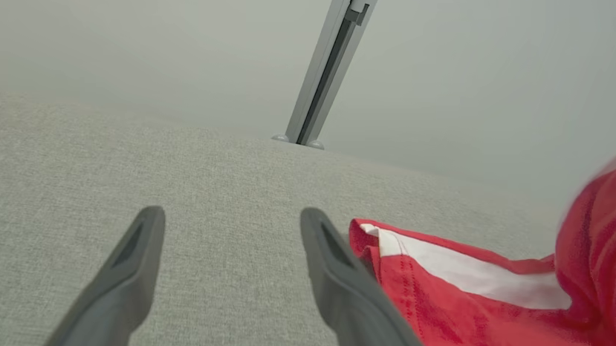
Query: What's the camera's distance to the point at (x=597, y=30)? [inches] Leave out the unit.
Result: 29.3
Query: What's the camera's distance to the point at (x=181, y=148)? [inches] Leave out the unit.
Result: 13.1
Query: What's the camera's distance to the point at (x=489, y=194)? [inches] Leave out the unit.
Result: 19.2
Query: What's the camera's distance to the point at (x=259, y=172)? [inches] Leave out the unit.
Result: 13.2
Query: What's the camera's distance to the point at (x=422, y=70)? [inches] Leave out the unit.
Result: 28.5
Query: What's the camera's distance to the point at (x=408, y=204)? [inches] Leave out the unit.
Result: 14.8
